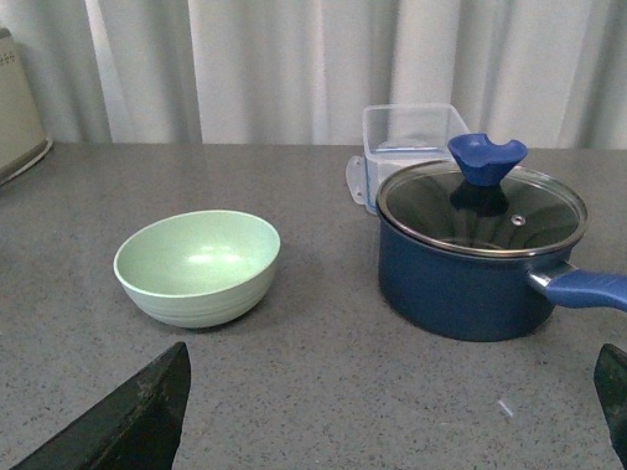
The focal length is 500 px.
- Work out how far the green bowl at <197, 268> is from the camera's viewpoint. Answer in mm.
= 469
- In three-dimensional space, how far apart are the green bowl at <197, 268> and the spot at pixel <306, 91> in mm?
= 402
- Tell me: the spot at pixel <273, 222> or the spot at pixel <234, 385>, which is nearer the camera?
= spot at pixel <234, 385>
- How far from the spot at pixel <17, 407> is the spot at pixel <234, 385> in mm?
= 149
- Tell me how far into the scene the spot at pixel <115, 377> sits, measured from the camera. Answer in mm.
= 369
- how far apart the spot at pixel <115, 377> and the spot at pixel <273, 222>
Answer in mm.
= 253
